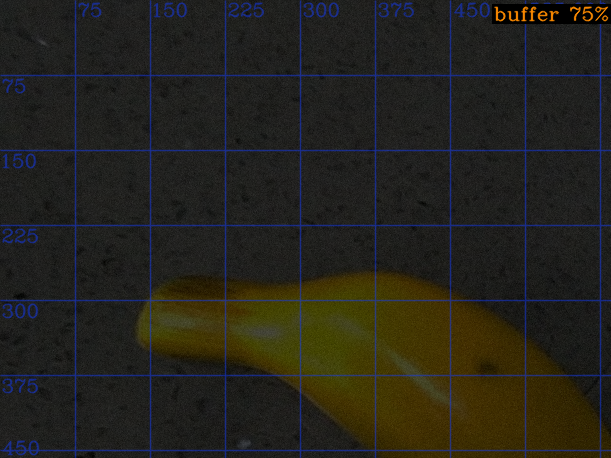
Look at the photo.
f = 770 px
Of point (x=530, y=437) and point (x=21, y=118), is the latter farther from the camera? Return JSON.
{"estimate": true}
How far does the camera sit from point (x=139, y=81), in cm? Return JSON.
{"estimate_cm": 19.2}
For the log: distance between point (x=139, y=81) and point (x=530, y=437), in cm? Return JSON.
{"estimate_cm": 12.4}
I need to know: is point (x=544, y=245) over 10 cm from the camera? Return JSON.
{"estimate": true}
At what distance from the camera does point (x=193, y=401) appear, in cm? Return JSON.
{"estimate_cm": 16.5}
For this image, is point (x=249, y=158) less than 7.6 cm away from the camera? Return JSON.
{"estimate": false}
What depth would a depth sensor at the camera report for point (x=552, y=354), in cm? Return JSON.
{"estimate_cm": 17.6}
